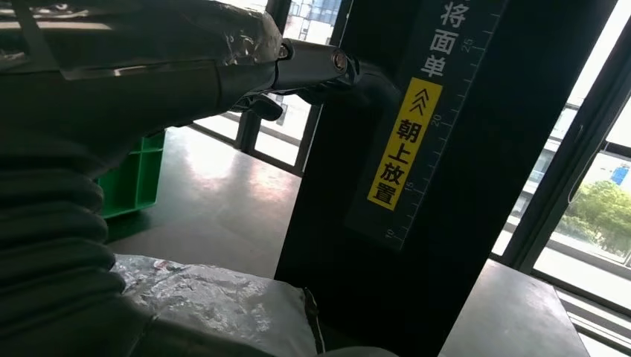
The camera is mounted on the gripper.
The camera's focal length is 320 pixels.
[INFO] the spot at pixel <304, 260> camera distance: 11.0in
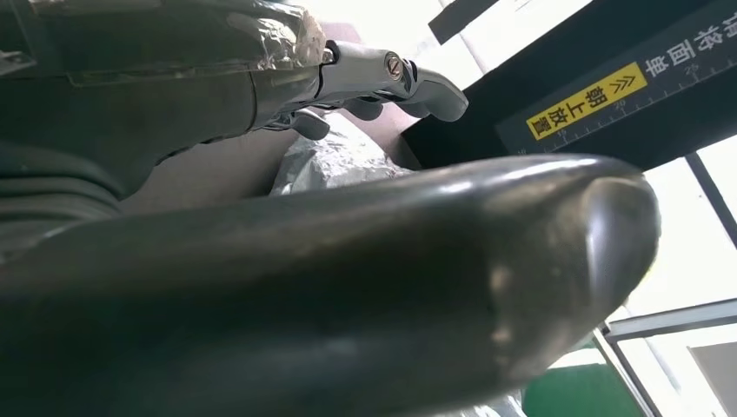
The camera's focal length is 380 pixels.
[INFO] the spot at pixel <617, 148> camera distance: 13.1in
